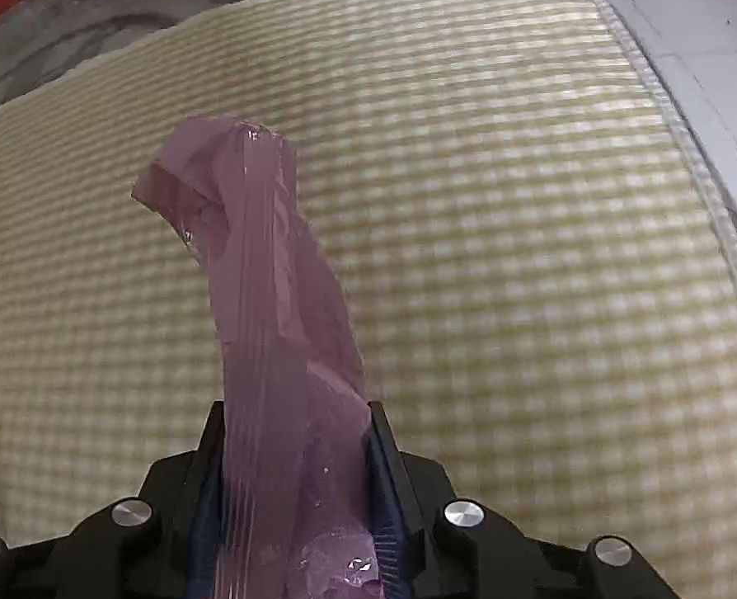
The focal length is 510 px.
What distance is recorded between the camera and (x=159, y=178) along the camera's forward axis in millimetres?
123

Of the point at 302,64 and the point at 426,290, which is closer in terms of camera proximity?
the point at 426,290

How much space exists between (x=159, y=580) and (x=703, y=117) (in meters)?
1.437

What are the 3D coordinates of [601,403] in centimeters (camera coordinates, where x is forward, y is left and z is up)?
(15.2, -7.7, -3.4)

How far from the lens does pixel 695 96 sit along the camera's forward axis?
3.530 ft

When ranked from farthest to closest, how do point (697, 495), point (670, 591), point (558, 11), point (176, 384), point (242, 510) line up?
1. point (558, 11)
2. point (176, 384)
3. point (697, 495)
4. point (242, 510)
5. point (670, 591)

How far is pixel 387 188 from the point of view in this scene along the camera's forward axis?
0.206 metres

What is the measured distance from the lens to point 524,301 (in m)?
0.173

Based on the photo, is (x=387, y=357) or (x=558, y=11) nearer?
(x=387, y=357)

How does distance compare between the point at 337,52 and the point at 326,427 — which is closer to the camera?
the point at 326,427

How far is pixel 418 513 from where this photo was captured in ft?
0.265

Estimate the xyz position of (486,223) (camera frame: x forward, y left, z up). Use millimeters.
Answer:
(189, -46, 29)

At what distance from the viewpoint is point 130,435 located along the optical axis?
0.186m

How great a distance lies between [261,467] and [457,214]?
0.132 metres

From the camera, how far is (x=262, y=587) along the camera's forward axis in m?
0.090

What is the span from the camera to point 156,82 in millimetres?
285

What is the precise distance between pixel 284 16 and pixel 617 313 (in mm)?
256

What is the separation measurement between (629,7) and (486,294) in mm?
1632

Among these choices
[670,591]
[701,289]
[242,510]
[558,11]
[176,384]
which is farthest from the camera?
[558,11]

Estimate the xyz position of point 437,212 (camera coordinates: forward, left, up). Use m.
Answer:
(0.196, -0.027, 0.034)

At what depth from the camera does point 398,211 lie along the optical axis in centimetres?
20.0

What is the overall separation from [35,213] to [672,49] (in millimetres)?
1575

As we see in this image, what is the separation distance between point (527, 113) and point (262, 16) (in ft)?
0.618
